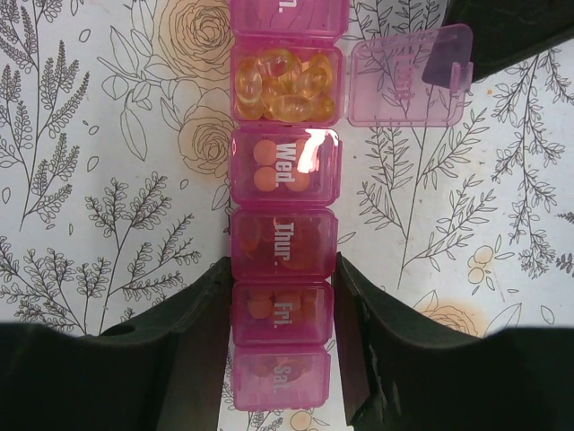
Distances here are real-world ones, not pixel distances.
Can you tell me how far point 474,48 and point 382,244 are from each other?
8.4cm

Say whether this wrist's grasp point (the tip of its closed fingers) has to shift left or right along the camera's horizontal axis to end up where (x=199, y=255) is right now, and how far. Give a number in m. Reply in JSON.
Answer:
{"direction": "left", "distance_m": 0.036}

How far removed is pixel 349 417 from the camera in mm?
109

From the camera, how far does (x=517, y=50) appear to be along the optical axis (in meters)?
0.097

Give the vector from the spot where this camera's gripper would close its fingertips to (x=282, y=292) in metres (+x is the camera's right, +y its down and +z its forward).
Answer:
(0.000, 0.008, -0.016)

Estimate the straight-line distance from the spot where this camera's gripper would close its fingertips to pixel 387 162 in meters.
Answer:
0.062

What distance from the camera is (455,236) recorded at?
6.32 inches

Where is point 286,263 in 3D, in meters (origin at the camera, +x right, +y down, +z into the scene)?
(0.000, 0.016, 0.131)

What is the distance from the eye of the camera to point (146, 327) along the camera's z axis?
0.250 ft

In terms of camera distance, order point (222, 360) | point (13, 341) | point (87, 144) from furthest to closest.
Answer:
point (87, 144) > point (222, 360) > point (13, 341)

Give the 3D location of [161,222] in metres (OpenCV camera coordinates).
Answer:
(-0.053, 0.001, 0.148)

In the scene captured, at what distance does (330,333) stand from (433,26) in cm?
13.1

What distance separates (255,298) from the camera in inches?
5.22

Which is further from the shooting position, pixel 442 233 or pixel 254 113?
pixel 442 233

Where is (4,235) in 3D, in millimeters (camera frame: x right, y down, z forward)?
(-116, 7, 143)

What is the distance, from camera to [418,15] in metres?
0.140

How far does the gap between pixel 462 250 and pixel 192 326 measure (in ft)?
0.431

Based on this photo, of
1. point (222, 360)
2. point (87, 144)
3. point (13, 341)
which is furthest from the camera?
point (87, 144)

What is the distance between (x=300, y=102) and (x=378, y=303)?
2.76 inches

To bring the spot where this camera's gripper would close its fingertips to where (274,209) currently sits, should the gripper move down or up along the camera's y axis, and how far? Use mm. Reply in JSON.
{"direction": "up", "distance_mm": 23}

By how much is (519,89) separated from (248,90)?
0.118 metres

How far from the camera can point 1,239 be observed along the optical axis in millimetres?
143

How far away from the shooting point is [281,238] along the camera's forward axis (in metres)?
0.129

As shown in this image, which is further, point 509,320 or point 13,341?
point 509,320

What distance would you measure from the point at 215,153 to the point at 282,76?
0.143ft

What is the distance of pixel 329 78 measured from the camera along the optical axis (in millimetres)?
119
